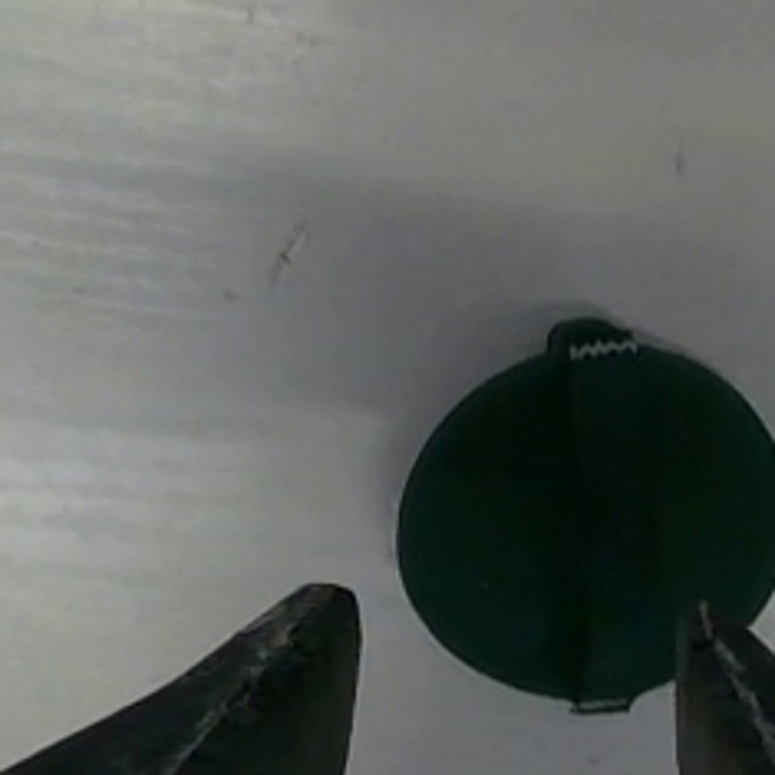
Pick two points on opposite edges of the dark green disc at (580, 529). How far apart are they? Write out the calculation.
Actual size ≈ 5.2 cm
Edges: (437, 637), (746, 405)
Apparent size = sqrt((746 - 437)^2 + (637 - 405)^2) = 386 px
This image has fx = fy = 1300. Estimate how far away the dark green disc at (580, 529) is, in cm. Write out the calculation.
Distance = focal length * actual size / apparent size = 1300 * 5.2 / 386 = 17.5 cm
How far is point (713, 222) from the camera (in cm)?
16.4
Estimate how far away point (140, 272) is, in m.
0.161
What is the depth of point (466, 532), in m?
0.172
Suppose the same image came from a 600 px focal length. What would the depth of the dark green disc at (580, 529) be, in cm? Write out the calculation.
Distance = focal length * actual size / apparent size = 600 * 5.2 / 386 = 8.1 cm
